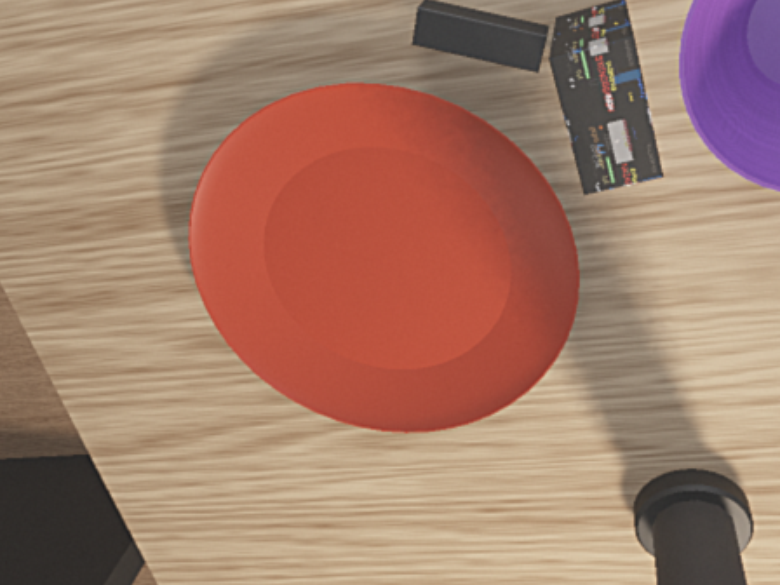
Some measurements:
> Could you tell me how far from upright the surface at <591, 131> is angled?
90 degrees
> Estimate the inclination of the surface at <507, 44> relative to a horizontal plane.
0 degrees
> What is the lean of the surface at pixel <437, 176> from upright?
90 degrees
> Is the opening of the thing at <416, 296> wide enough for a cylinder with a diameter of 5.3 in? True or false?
true
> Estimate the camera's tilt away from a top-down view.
33 degrees
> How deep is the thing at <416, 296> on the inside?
0.7 in
